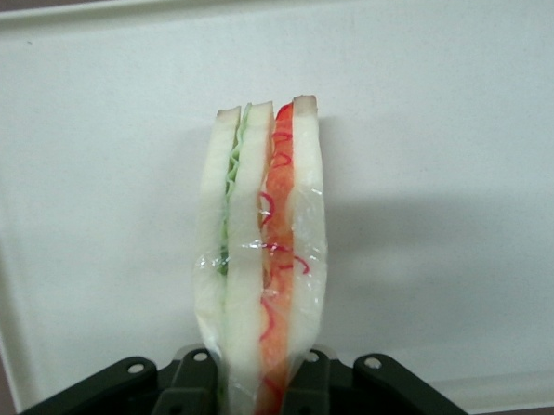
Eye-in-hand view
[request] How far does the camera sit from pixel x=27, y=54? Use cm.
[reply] 20.6 cm
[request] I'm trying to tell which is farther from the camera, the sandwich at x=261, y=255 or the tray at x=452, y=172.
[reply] the tray
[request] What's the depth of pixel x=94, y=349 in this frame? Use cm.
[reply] 23.5 cm
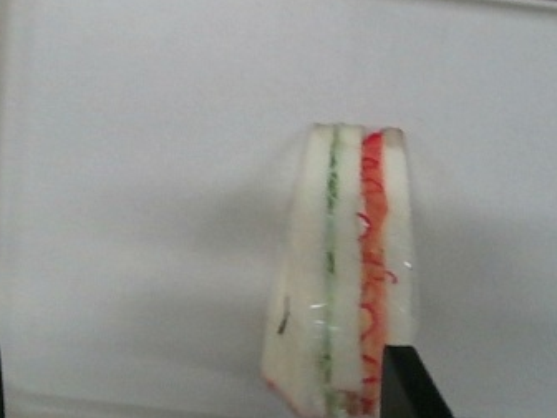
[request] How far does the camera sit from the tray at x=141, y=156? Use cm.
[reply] 34.1 cm
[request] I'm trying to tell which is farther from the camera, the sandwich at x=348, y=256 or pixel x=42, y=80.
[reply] pixel x=42, y=80
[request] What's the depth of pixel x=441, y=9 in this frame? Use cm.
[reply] 32.9 cm
